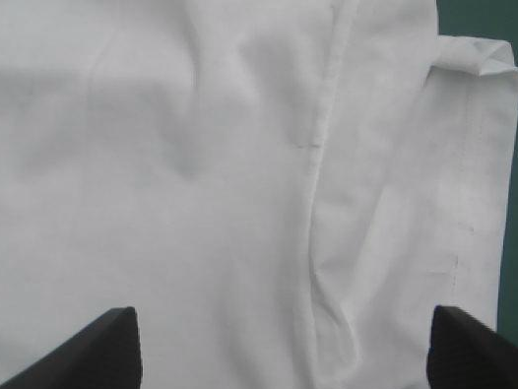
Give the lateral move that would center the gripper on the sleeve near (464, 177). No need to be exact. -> Should be 3 inches right.
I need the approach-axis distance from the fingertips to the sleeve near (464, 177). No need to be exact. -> 4 inches ahead.
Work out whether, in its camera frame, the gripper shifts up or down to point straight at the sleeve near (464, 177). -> Nudge it up.
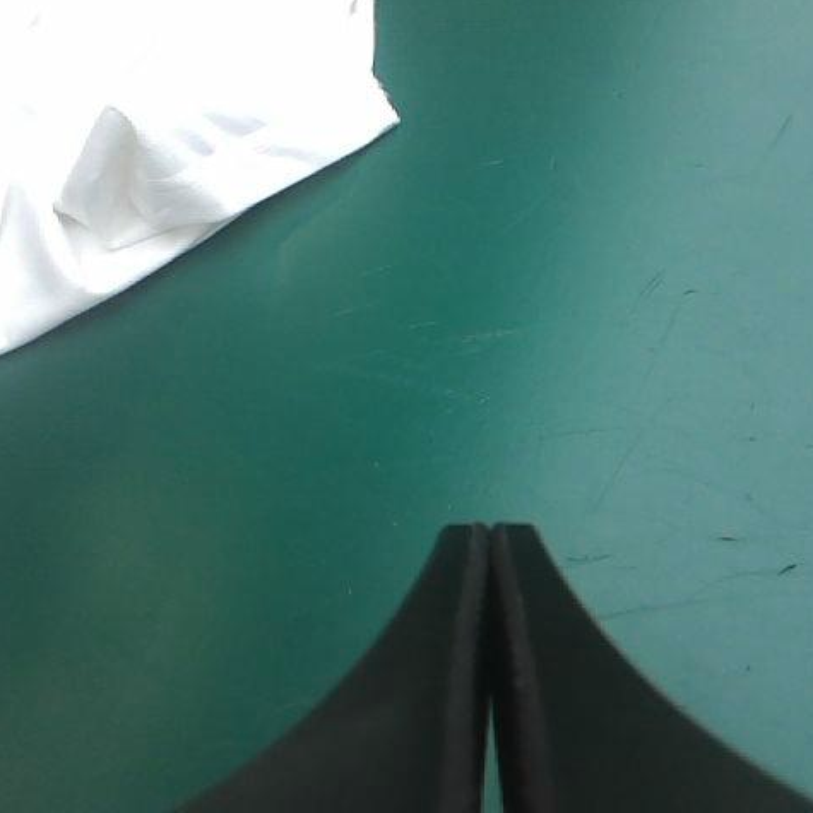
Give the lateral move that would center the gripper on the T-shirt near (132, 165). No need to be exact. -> Should be 5 inches left.
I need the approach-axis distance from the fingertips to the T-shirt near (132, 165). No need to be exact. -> 9 inches ahead.
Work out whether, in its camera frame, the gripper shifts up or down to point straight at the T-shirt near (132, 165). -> Nudge it up.
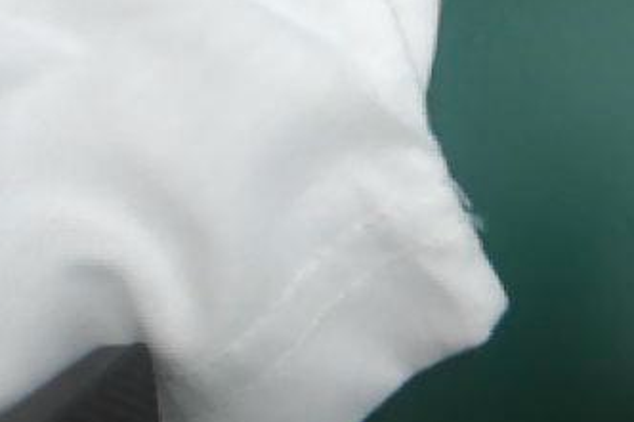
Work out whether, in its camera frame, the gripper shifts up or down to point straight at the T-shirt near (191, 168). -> Nudge it up.
